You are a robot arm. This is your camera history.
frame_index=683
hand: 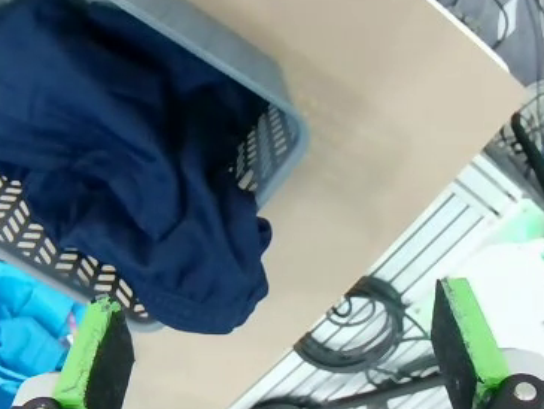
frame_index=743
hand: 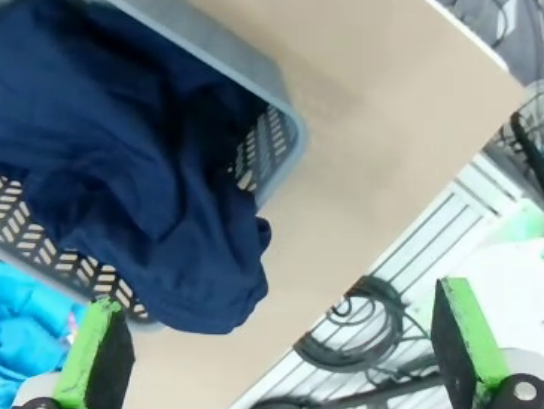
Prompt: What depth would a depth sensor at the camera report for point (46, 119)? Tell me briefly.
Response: Point (46, 119) appears at a camera distance of 368 millimetres.

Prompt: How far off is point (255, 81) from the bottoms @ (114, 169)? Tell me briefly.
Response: The segment joining the bottoms @ (114, 169) and point (255, 81) has a length of 141 millimetres.

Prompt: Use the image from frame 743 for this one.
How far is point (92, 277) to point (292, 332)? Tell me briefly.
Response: The straight-line distance between point (92, 277) and point (292, 332) is 252 millimetres.

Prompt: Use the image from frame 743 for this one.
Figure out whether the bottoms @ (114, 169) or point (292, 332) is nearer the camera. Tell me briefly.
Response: Between point (292, 332) and the bottoms @ (114, 169), the one closer to the camera is the bottoms @ (114, 169).

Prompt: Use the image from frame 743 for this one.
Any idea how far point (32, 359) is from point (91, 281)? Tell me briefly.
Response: As the crow flies, point (32, 359) to point (91, 281) is 214 millimetres.

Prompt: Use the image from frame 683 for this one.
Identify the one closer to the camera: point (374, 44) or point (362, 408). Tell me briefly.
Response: In the depth comparison of point (374, 44) and point (362, 408), the closer one is point (374, 44).

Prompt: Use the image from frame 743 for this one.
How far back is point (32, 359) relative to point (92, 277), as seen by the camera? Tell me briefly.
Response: Measured from the camera, point (32, 359) sits behind point (92, 277) by 132 millimetres.

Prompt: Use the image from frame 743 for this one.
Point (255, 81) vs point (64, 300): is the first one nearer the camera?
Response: Yes

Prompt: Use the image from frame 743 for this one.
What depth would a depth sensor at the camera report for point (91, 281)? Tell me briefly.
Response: Along the camera's viewing axis, point (91, 281) is 420 millimetres out.

